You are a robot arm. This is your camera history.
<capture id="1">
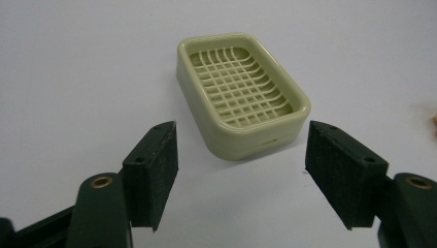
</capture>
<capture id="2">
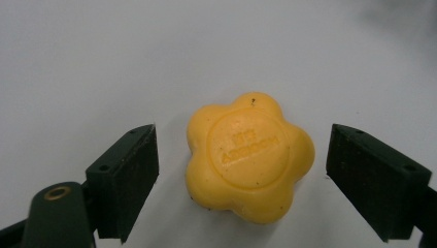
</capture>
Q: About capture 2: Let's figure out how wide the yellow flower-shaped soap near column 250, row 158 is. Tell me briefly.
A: Maybe 60 millimetres.
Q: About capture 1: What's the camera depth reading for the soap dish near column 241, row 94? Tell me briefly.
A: Estimated at 197 millimetres.
